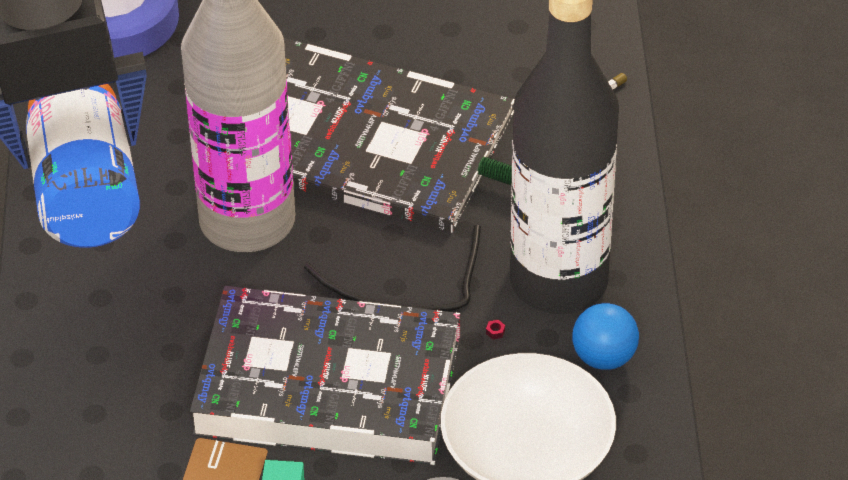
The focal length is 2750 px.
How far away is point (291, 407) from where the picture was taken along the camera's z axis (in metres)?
2.002

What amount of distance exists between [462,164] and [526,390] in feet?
0.763

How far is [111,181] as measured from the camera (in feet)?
6.270

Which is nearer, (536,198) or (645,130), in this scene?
(536,198)

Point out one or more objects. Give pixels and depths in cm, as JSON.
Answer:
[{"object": "book", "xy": [388, 135], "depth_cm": 220.5}, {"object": "jar", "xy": [82, 167], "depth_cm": 190.6}]

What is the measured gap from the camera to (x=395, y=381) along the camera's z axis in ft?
6.619

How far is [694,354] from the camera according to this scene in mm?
2859

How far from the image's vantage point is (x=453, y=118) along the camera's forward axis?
7.275ft

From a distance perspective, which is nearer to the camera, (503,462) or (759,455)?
(503,462)

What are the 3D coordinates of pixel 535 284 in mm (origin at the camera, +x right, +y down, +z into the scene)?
(84, 34, 2079)

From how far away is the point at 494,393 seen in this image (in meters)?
2.028

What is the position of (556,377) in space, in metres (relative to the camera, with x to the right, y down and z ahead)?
(0.098, 0.101, 2.028)

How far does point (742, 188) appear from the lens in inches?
118.70

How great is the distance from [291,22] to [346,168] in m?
0.189

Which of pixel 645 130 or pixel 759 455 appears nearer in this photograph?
pixel 645 130

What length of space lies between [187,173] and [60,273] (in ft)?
0.459

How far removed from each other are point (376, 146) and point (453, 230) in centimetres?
10.1

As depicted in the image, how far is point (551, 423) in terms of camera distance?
202.1cm
